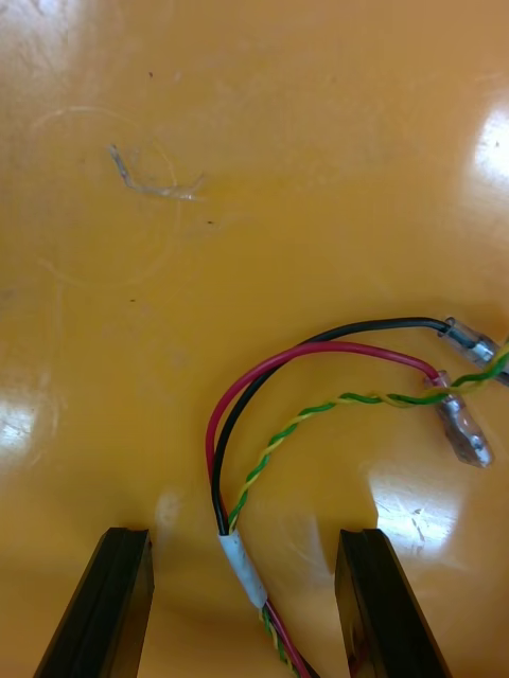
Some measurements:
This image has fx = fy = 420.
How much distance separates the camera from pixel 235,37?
6.9 cm

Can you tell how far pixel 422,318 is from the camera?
8.2 cm

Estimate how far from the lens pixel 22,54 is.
6.9 cm

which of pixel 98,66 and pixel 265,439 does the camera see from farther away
pixel 265,439

